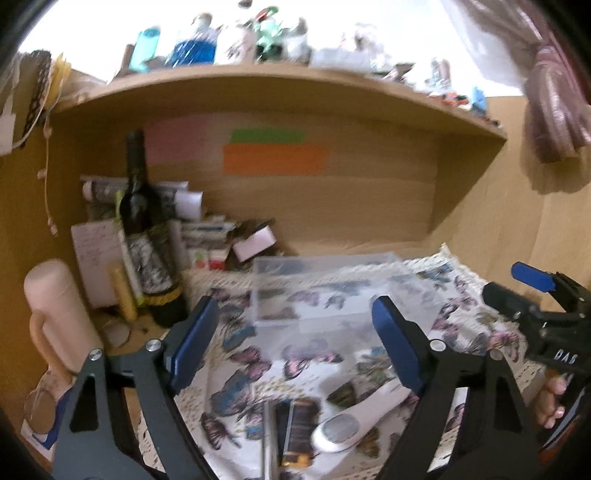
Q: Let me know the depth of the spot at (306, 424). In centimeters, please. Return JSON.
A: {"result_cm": 17.3}
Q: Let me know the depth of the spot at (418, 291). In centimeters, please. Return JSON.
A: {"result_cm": 31.4}
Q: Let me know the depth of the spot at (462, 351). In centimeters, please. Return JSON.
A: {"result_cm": 24.2}
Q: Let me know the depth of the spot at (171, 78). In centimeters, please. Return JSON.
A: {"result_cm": 16.6}
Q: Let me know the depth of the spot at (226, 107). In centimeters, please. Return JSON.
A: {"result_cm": 33.7}
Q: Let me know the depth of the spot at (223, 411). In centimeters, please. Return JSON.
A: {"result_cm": 17.8}
